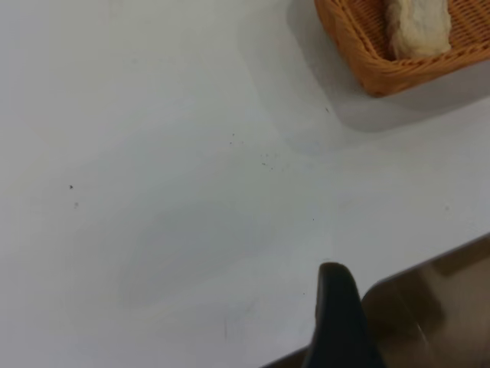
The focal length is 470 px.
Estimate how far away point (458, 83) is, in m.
0.505
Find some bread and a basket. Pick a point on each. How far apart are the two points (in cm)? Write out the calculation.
Bread: pixel (417, 27), depth ≈ 46.8 cm
Basket: pixel (360, 45), depth ≈ 41.3 cm
Offset across the image ≈ 7.7 cm
Depth offset = 46.8 − 41.3 = 5.5 cm
Distance = √(offset across the image² + depth offset²) = √(7.7² + 5.5²) = 9.5 cm
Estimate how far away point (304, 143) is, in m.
0.481
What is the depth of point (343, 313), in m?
0.100
